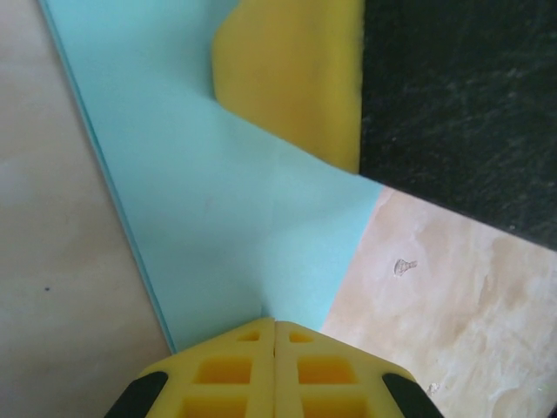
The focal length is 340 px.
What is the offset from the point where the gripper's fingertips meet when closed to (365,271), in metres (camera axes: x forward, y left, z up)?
(0.021, -0.030, 0.014)

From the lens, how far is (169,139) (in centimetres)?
7.1

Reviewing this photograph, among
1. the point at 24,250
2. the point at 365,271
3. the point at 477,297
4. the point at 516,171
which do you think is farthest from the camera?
the point at 477,297

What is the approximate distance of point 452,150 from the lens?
0.127 feet

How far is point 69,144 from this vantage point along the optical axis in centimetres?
6.1

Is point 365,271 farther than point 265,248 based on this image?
Yes

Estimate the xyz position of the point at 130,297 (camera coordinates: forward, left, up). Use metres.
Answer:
(0.072, 0.030, -0.018)

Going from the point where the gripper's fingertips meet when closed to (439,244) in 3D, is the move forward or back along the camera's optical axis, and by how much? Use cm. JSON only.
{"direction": "forward", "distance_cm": 4.5}

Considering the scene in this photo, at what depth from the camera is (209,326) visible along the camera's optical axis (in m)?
0.084

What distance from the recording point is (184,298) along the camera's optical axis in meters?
0.079

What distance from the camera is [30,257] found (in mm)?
61

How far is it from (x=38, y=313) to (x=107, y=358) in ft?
0.056

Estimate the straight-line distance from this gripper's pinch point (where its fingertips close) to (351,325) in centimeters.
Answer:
3.3

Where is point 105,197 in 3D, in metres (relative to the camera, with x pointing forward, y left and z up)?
(0.066, 0.032, 0.003)

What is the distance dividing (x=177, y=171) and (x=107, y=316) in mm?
33

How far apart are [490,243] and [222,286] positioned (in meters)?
0.145

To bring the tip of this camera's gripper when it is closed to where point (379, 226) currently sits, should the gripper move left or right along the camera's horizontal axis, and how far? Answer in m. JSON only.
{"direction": "right", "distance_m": 0.035}

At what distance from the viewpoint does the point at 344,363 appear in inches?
2.74

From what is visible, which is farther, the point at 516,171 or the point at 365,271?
the point at 365,271

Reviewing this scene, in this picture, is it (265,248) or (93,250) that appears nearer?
(93,250)

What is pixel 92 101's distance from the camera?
62 mm

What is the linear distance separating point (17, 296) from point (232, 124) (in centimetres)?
5.4

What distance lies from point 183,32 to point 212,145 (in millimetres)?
24

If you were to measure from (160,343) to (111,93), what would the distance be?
0.054m

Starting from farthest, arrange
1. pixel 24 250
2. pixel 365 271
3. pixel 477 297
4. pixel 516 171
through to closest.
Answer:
pixel 477 297
pixel 365 271
pixel 24 250
pixel 516 171

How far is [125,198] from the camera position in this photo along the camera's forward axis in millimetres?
68

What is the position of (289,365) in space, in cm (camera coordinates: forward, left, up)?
(6.7, -0.3, -3.0)
